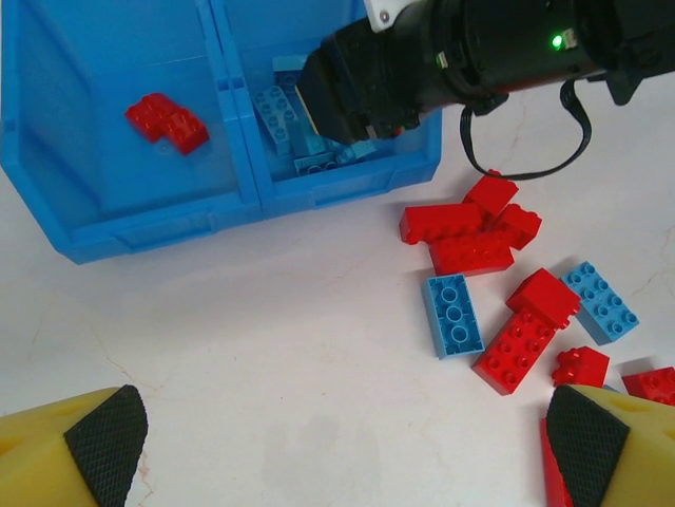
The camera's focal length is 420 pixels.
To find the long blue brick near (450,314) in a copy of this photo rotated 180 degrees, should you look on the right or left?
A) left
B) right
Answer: A) left
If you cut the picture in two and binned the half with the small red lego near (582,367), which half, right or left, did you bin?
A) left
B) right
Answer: B) right
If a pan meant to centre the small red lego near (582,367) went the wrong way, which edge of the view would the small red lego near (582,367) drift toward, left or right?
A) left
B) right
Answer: B) right
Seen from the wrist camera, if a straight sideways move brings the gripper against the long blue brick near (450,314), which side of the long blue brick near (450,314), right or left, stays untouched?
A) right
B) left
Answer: A) right
